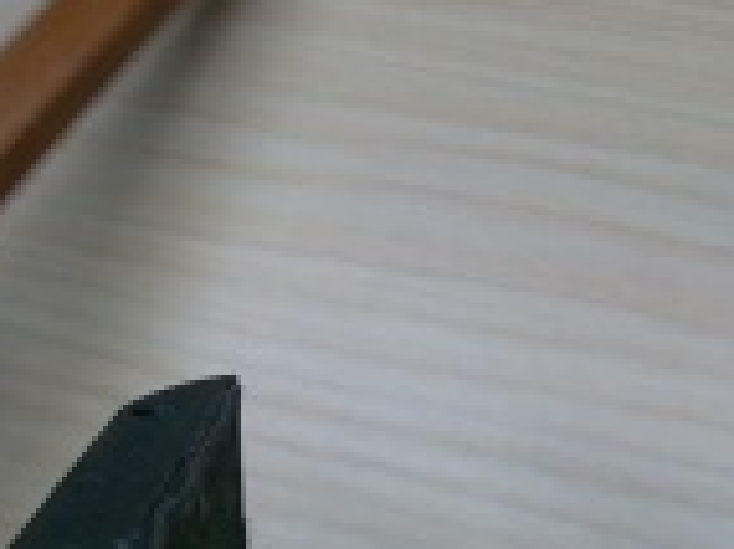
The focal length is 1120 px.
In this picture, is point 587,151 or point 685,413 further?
point 587,151

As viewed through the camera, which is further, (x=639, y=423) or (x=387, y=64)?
(x=387, y=64)

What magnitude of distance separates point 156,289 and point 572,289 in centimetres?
7.9

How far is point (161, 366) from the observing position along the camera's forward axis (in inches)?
8.15

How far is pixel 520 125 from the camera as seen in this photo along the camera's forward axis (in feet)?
0.75

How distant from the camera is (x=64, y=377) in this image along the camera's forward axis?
0.688 feet

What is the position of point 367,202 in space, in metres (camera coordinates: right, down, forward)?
(0.001, -0.014, 0.222)

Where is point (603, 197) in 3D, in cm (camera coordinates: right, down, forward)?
(4.6, -1.5, 21.4)

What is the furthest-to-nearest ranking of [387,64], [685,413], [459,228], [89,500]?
[387,64]
[459,228]
[685,413]
[89,500]

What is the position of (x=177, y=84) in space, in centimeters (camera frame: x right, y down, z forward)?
(-4.0, -4.1, 25.0)

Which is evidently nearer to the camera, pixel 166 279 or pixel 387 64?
pixel 166 279

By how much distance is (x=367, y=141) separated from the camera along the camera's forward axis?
232 mm

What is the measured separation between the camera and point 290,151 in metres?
0.23

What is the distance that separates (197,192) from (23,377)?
50mm

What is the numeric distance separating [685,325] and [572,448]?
0.103 feet

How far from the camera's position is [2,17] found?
0.27 meters

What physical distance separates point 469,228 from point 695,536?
0.242ft

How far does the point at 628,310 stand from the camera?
0.20m

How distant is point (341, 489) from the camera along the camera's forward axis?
186mm

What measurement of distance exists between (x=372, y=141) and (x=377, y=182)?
0.01m

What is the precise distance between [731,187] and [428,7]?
8.2cm

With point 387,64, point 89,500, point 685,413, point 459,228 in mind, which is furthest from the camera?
point 387,64

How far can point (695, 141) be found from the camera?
0.22 m
